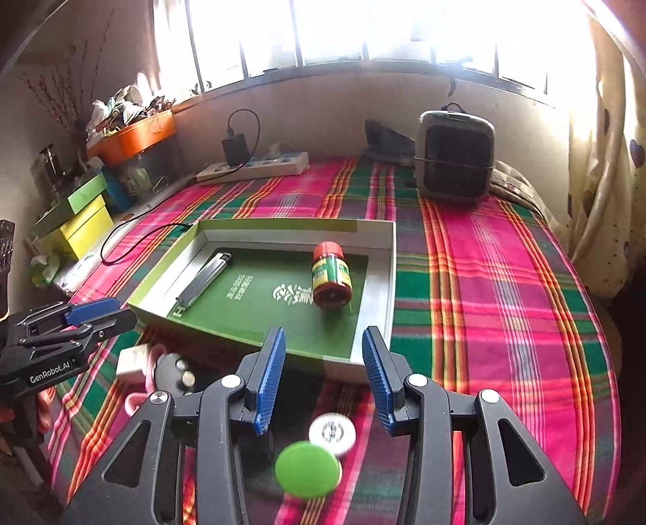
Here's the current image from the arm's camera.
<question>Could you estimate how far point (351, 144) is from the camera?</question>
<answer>Roughly 49.4 cm.</answer>
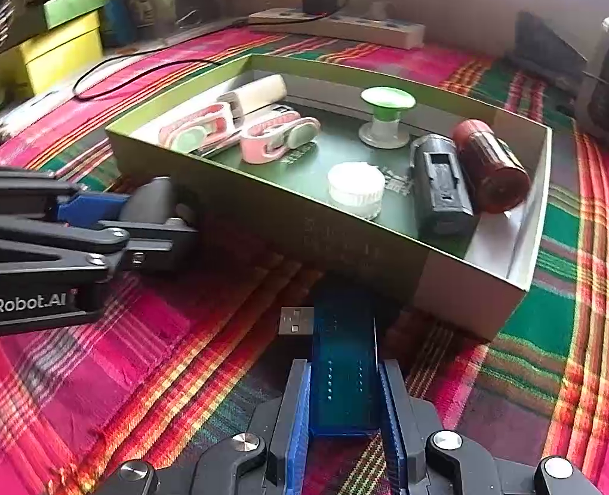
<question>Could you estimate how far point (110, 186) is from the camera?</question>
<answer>Roughly 22.0 cm.</answer>
